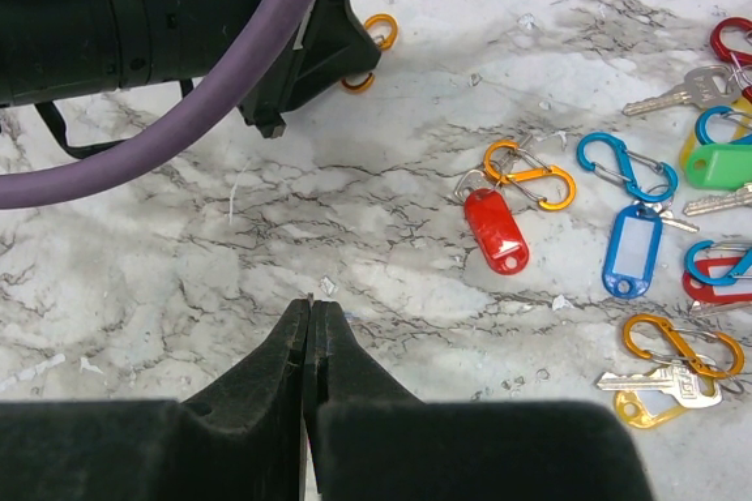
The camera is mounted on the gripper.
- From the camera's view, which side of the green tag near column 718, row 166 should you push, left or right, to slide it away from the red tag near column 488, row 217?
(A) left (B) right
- A
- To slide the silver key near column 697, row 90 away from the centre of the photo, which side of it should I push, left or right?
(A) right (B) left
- B
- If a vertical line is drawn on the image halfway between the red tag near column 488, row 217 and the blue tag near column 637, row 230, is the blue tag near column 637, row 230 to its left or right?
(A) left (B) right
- B
